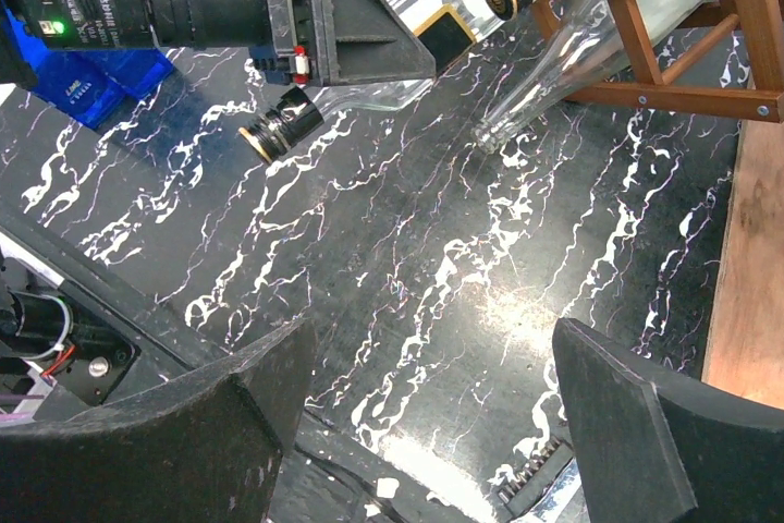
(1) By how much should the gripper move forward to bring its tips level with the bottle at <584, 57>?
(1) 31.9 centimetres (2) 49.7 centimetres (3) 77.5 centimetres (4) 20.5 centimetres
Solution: 1
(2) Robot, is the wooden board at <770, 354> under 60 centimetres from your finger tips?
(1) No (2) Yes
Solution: 2
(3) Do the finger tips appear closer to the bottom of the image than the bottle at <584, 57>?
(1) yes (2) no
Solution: 1
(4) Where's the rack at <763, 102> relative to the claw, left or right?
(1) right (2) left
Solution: 1
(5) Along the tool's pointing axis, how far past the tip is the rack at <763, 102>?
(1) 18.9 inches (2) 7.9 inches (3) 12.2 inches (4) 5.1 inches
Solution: 2
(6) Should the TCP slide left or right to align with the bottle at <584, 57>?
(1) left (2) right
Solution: 2
